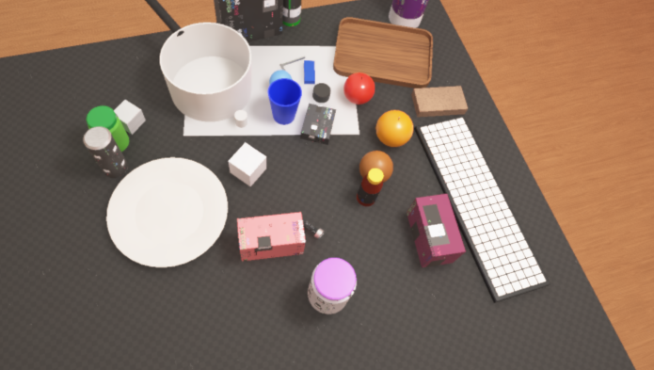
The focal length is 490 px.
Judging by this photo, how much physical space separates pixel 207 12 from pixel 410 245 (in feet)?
5.391

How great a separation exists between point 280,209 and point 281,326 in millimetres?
247

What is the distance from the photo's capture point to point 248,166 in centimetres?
103.8

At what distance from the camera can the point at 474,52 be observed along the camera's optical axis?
227.1 cm

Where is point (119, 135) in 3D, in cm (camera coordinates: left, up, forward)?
(44.4, 10.7, 103.3)

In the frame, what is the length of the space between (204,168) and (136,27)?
1382mm

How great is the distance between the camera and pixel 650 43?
240.5cm

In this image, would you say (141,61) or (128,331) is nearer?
(128,331)

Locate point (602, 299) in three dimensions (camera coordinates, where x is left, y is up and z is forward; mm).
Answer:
(-1002, -417, 1821)

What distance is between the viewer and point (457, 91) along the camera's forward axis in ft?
4.000

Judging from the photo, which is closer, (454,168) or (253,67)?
(454,168)

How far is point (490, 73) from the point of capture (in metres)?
2.225

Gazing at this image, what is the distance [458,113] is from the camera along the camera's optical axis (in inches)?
47.83

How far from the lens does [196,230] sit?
3.343ft

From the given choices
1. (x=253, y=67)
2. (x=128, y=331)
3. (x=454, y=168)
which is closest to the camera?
(x=128, y=331)

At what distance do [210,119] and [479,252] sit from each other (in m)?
0.668

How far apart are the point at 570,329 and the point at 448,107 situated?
21.67 inches

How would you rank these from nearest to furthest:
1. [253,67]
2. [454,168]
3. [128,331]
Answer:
1. [128,331]
2. [454,168]
3. [253,67]

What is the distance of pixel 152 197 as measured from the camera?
1.040m

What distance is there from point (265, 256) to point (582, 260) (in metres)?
1.402

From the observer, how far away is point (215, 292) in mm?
973

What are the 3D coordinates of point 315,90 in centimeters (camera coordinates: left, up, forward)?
(2.7, 22.6, 117.4)
